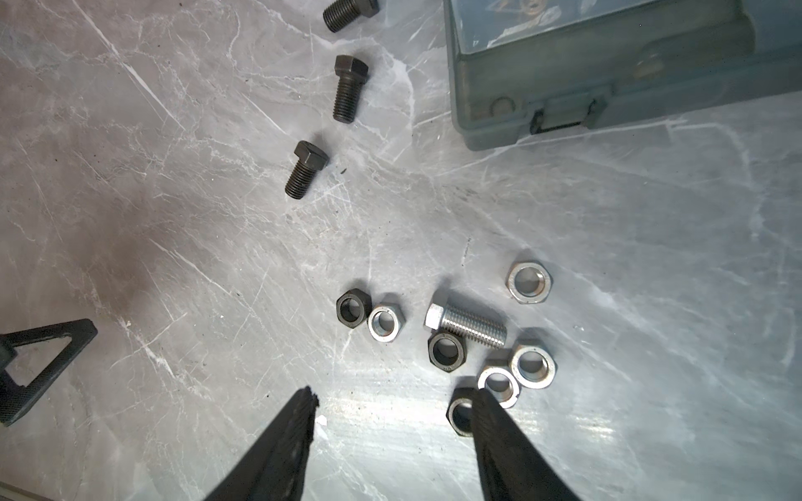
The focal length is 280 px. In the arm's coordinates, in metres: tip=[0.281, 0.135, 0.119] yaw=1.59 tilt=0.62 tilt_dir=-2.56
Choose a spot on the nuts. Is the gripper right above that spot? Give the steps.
Nuts: at (533, 367)
Where the gripper would land: (439, 334)
Error right in the picture ≈ 0.056 m
Error up in the picture ≈ -0.018 m
Picture right, in the arm's axes = (cos(yaw), sin(yaw)) = (cos(1.59), sin(1.59)) = (-0.019, 1.000)
Picture up, in the arm's axes = (-sin(yaw), cos(yaw)) = (-1.000, -0.019)
Move = error right × picture right + error up × picture up = 0.056 × (-0.019, 1.000) + (-0.018) × (-1.000, -0.019) = (0.017, 0.056) m
New position = tip + move = (0.281, 0.135) + (0.017, 0.056) = (0.298, 0.191) m
Length of the move = √(0.017² + 0.056²) = 0.059 m
Lined up (within 0.02 m)? 0.059 ≥ 0.02, so no
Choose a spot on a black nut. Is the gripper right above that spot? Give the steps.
Black nut: at (460, 412)
Where the gripper would land: (439, 334)
Error right in the picture ≈ 0.011 m
Error up in the picture ≈ -0.047 m
Picture right, in the arm's axes = (cos(yaw), sin(yaw)) = (cos(1.59), sin(1.59)) = (-0.019, 1.000)
Picture up, in the arm's axes = (-sin(yaw), cos(yaw)) = (-1.000, -0.019)
Move = error right × picture right + error up × picture up = 0.011 × (-0.019, 1.000) + (-0.047) × (-1.000, -0.019) = (0.047, 0.012) m
New position = tip + move = (0.281, 0.135) + (0.047, 0.012) = (0.328, 0.147) m
Length of the move = √(0.047² + 0.012²) = 0.049 m
Lined up (within 0.02 m)? 0.049 ≥ 0.02, so no
